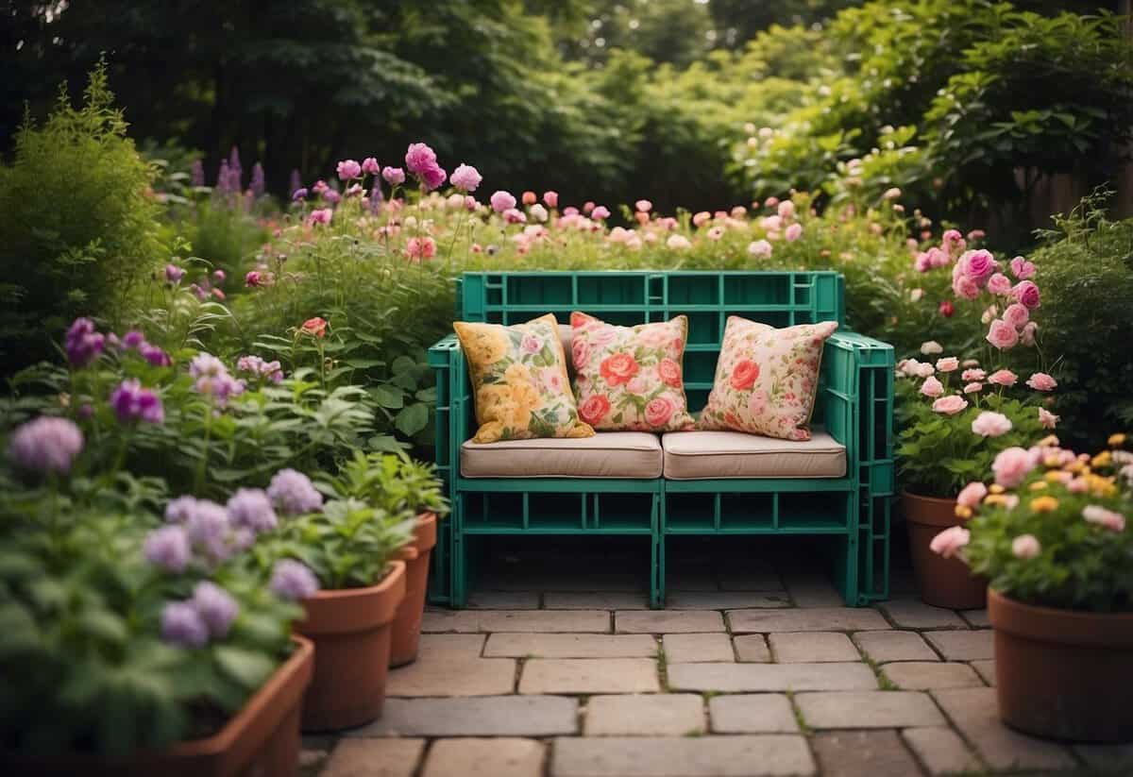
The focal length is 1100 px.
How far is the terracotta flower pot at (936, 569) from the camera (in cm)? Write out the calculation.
Edge pixels: (926, 496), (959, 610)
True span: about 39.9 cm
Span in the image = sqrt((959 - 926)^2 + (610 - 496)^2) = 119 px
Depth = focal length * true span / span in the image = 1100 * 39.9 / 119 = 368.8 cm
